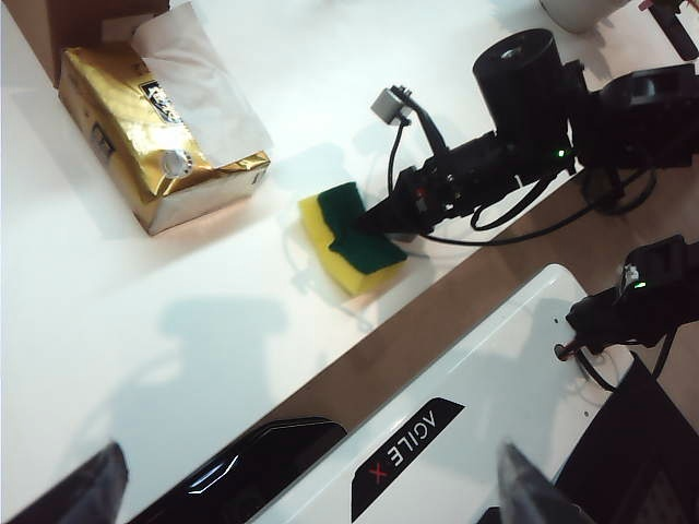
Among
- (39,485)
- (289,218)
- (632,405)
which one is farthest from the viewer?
(632,405)

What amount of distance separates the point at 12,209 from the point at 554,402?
520mm

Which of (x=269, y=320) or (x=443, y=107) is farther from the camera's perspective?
(x=443, y=107)

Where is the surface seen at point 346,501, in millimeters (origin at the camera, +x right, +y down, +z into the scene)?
(-9, 185, 386)

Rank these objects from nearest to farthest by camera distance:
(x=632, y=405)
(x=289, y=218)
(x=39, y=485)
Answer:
1. (x=39, y=485)
2. (x=289, y=218)
3. (x=632, y=405)

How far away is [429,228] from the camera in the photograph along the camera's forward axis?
449 mm

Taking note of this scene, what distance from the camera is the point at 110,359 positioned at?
0.35m

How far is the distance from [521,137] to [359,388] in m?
0.97

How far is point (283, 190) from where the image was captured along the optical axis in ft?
1.53

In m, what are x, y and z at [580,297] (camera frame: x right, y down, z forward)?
(0.275, 0.042, 0.617)

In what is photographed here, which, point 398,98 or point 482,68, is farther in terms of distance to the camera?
point 398,98

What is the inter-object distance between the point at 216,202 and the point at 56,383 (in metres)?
0.17

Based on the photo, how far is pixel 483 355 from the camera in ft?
1.67

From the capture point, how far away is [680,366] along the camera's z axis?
200.2cm

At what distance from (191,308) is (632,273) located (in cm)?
42.0

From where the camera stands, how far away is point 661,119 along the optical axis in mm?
350

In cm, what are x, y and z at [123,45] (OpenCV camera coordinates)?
(-17.7, -16.4, 37.5)

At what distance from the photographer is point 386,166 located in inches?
21.32

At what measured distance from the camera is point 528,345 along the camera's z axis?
1.783 feet

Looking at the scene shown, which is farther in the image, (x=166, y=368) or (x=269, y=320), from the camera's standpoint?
(x=269, y=320)

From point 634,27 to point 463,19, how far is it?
523 mm

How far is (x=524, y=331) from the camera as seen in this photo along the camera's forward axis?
54.9cm

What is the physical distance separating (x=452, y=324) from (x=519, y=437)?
1.01 metres
